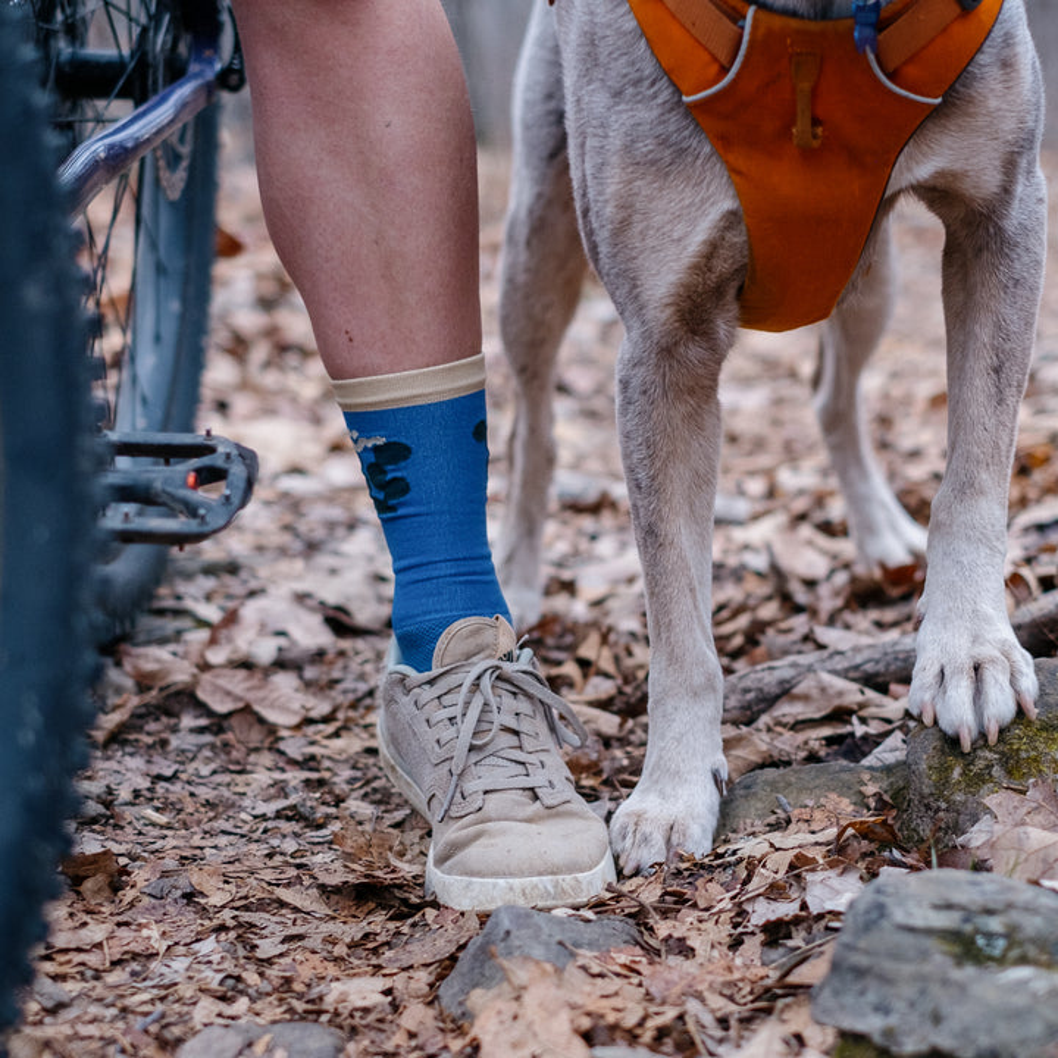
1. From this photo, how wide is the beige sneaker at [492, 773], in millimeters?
110mm.
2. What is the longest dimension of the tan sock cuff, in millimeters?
94mm.
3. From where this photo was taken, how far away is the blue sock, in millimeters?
1168mm.
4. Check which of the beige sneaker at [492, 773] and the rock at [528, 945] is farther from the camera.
The beige sneaker.
